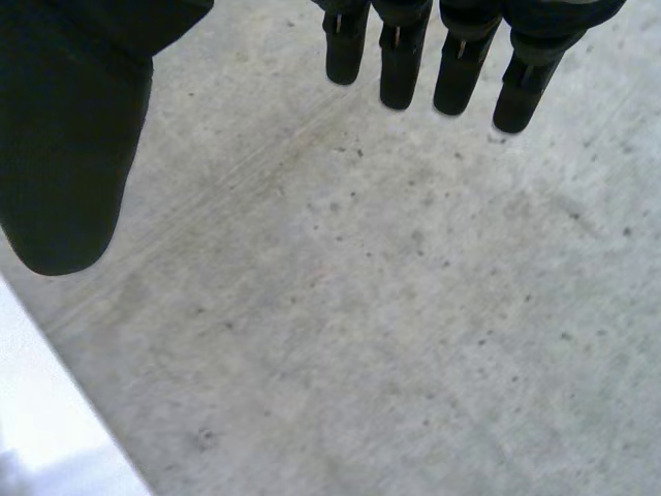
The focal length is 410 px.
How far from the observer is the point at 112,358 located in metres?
0.457

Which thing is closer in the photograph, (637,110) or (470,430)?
(470,430)

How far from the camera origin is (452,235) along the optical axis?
19.09 inches

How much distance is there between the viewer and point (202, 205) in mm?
499

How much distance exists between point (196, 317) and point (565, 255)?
0.436 meters

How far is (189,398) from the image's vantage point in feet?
1.459

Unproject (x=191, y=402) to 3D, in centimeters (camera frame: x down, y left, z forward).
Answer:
(17.3, 14.8, 44.4)

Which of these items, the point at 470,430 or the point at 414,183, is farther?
the point at 414,183

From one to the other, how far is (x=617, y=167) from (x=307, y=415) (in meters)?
0.480

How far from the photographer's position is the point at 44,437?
42.7 cm

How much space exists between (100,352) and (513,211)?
511 mm

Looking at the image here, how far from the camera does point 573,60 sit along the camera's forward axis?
543mm

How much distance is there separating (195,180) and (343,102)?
0.214m

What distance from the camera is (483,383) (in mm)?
443

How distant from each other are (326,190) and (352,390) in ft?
0.768

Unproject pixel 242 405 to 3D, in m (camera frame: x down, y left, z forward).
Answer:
(0.175, 0.092, 0.442)

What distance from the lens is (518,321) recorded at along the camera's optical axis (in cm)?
45.8

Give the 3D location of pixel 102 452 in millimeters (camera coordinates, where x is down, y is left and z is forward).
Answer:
(219, 236, 425)

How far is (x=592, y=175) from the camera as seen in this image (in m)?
0.502

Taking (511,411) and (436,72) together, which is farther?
(436,72)
